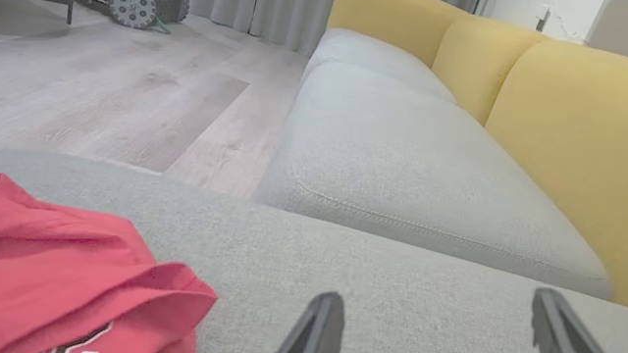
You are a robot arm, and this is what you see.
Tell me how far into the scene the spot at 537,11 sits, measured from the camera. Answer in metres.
2.32
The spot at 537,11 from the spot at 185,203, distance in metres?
2.38
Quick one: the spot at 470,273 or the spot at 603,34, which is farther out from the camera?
spot at 603,34
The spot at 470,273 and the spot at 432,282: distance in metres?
0.07
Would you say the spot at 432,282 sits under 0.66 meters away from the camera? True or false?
true
